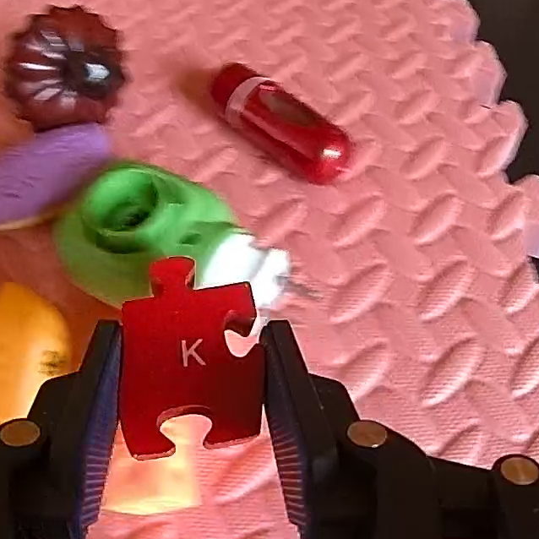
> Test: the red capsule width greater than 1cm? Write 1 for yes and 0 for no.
1
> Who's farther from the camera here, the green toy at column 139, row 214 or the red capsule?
the red capsule
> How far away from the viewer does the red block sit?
10.9cm
